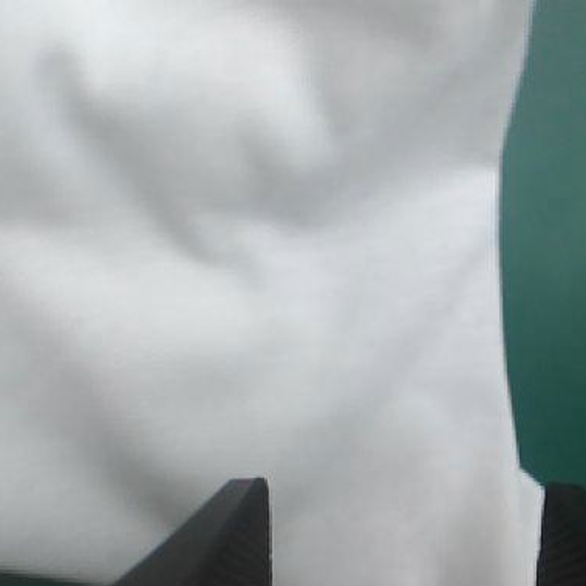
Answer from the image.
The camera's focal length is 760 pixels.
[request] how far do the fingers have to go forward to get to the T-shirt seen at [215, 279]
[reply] 2.5 cm
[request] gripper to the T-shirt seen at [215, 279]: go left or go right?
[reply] left
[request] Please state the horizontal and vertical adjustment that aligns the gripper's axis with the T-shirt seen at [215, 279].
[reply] 3.3 cm left / 3.5 cm up
